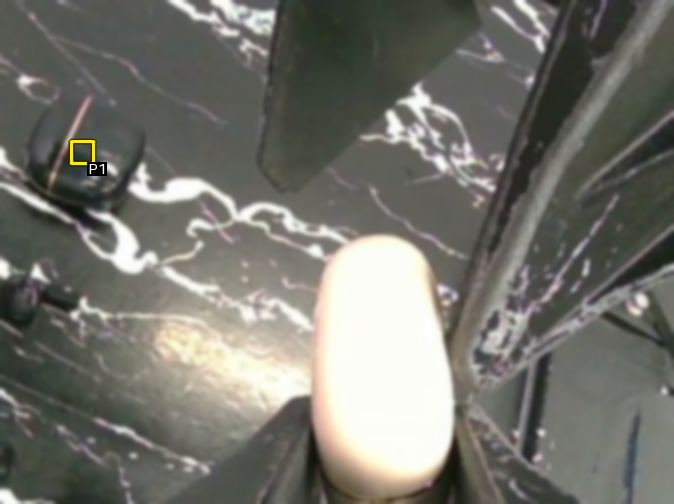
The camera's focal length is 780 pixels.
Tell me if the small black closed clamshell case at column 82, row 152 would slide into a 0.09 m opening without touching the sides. Yes.
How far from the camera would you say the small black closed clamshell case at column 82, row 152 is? About 0.331 m.
